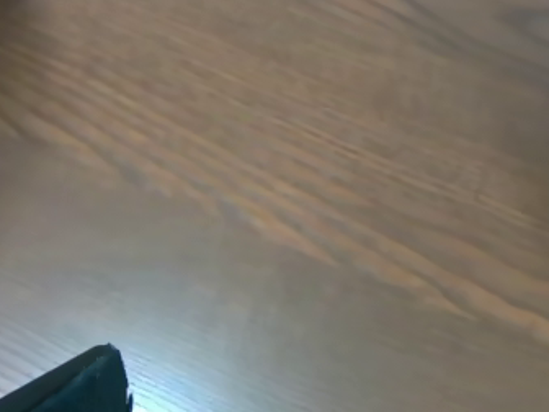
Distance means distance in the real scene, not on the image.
How far is it from the spot at 231,362 over to the spot at 546,5? Reply in plain English.

roughly 37.9 centimeters

What is the distance between the camera and the spot at 427,33? Reply in plain English.

Estimated at 42.0 centimeters.

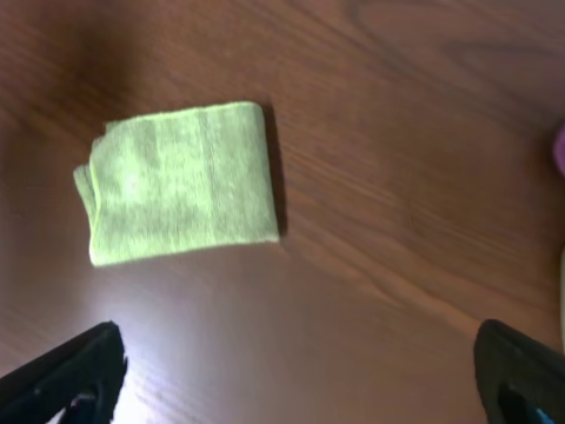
How far is it from the spot at 166,345 over to the spot at 193,306? Reply in plain English.

roughly 3.9 centimeters

What is the distance between the camera and the spot at 127,329? Reply in plain English.

Estimated at 32.7 centimeters.

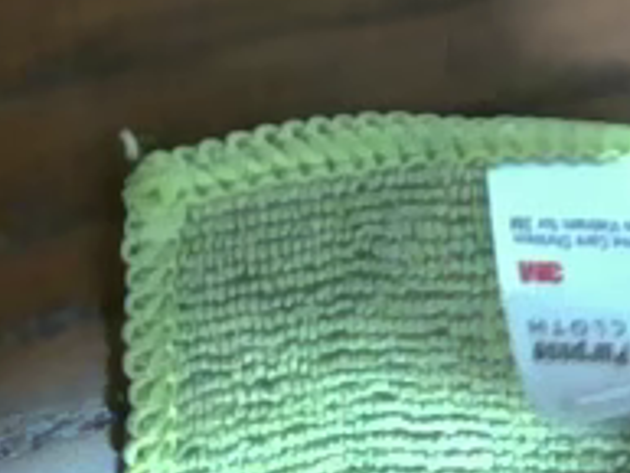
How far is it from the spot at 412,125 over to the spot at 132,210? Reply in plain English.

roughly 2.9 centimeters

What is the distance between the camera and the spot at 132,210? Reply in plain English.

Estimated at 10.1 centimeters.

